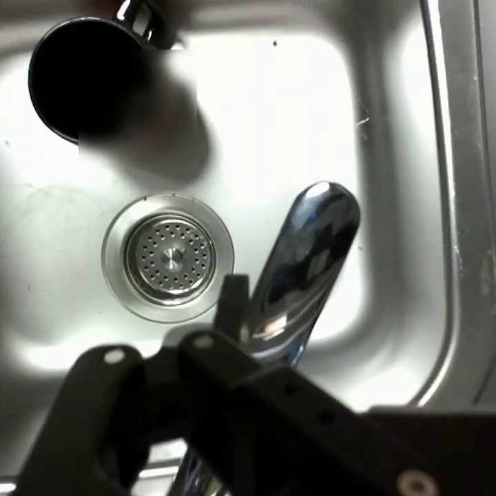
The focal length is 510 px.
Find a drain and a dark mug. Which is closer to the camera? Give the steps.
Drain: pixel (167, 252), depth: about 46.7 cm
Dark mug: pixel (99, 83), depth: about 35.3 cm
Compare the depths: 35.3 < 46.7
Closer: dark mug
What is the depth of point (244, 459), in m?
0.098
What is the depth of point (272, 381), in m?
0.094
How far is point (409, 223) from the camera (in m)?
0.402
